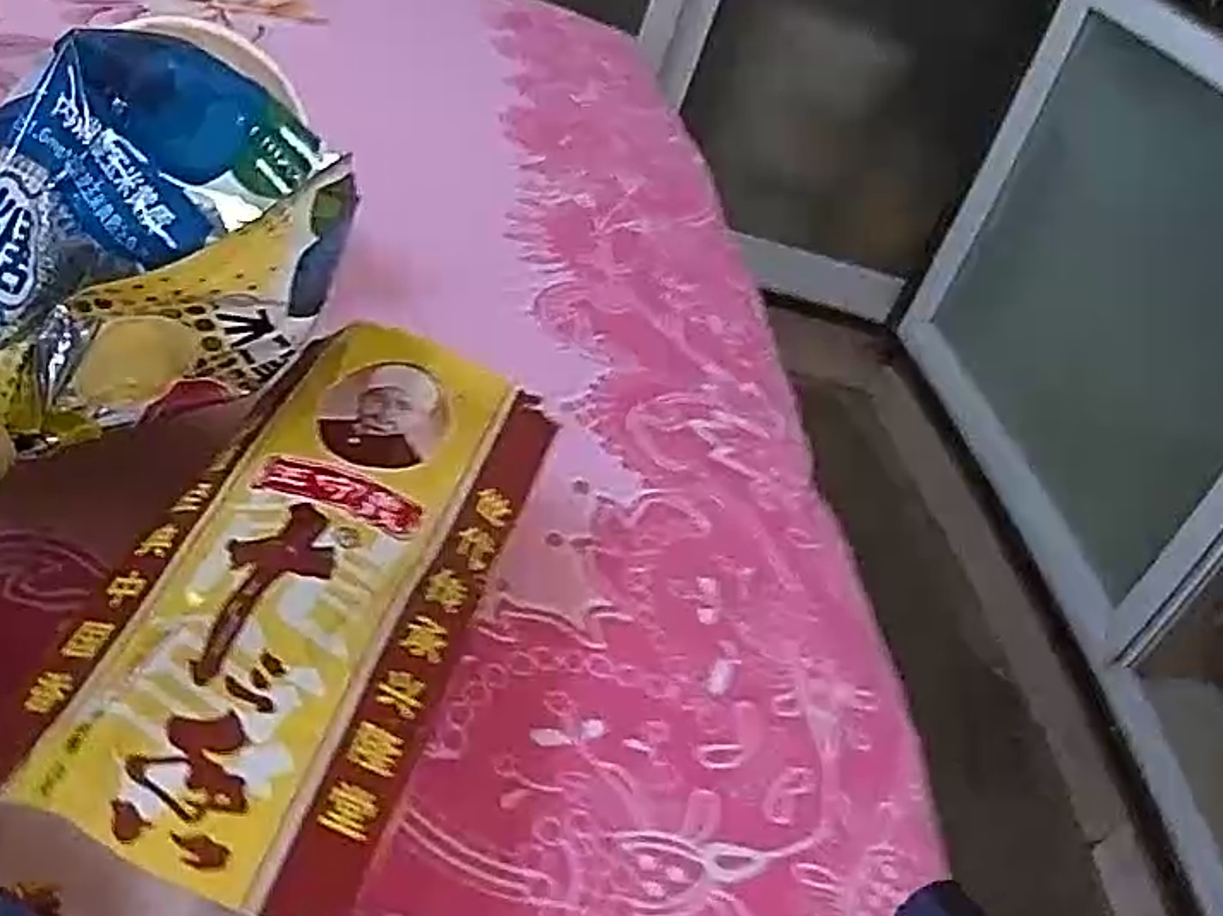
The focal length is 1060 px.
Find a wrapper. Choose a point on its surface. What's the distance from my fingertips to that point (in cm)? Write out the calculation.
Where the fingertips would meet: pixel (475, 880), depth ≈ 12.9 cm
Wrapper: pixel (213, 747), depth ≈ 13.0 cm
Forward = object depth − fingertip depth = 13.0 − 12.9 = 0.1 cm
Right of the fingertips ≈ -3.3 cm
Down from the fingertips ≈ -1.7 cm
Total distance = √(forward² + right² + down²) = √(0.1² + (-3.3)² + (-1.7)²) = 3.7 cm
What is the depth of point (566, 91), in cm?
44.3
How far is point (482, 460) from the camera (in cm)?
18.1
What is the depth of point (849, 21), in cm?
108.5
